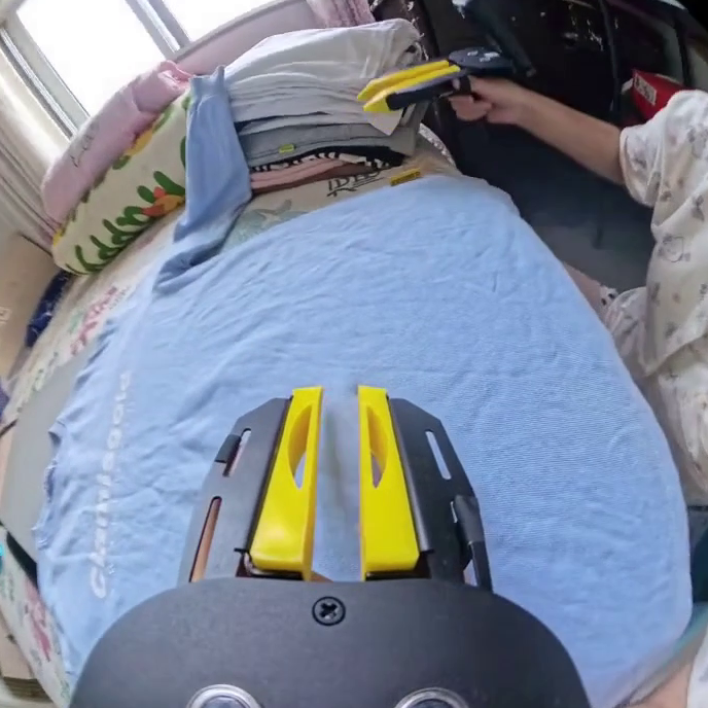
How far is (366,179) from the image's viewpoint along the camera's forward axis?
0.679 m

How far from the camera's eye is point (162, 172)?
109.0 cm

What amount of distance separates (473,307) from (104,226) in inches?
78.28

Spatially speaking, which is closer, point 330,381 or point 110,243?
point 330,381

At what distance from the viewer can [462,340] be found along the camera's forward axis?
313mm

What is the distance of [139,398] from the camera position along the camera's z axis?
1.450 ft

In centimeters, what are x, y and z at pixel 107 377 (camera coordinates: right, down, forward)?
(-59.1, 4.1, 53.5)

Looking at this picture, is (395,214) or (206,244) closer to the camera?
(395,214)

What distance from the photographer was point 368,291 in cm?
39.6

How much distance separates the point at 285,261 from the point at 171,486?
1.368 ft

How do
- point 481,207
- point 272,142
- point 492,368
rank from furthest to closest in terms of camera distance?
point 272,142 > point 481,207 > point 492,368

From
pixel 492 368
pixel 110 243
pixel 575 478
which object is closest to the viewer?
pixel 575 478

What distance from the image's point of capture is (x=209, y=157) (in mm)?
687

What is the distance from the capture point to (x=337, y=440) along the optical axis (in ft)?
0.927

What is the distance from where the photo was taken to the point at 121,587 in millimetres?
252

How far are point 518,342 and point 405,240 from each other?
240 mm

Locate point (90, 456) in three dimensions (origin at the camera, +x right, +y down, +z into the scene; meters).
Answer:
(-0.577, 0.208, 0.436)

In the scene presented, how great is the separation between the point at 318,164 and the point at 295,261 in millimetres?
431

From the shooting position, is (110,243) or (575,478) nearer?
(575,478)

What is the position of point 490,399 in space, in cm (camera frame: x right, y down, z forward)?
(13.7, 4.3, 26.8)

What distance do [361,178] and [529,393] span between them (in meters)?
0.678

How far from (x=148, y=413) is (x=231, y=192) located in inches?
28.05

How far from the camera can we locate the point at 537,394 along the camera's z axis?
0.255 metres
